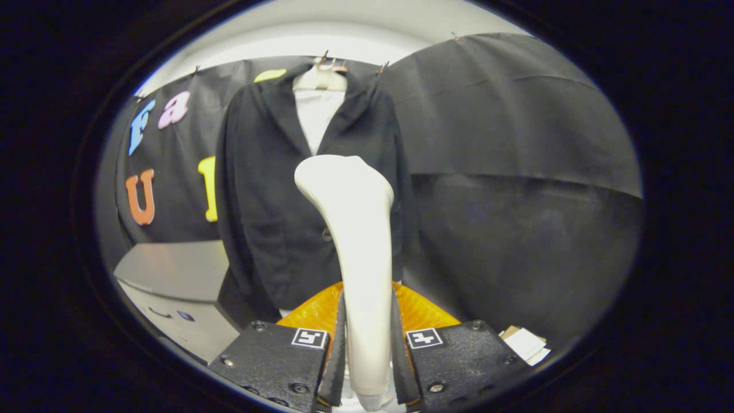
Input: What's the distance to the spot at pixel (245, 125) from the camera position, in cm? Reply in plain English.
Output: The depth of the spot at pixel (245, 125) is 24.3cm.
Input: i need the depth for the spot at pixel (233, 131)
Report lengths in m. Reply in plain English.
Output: Relative to the camera, the spot at pixel (233, 131) sits at a depth of 0.245m.
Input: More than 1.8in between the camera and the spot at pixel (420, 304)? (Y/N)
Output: Y.
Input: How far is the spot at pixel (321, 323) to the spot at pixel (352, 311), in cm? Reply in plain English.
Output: As the crow flies, the spot at pixel (321, 323) to the spot at pixel (352, 311) is 2.4cm.
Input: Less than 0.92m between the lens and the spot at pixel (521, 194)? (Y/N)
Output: Y.
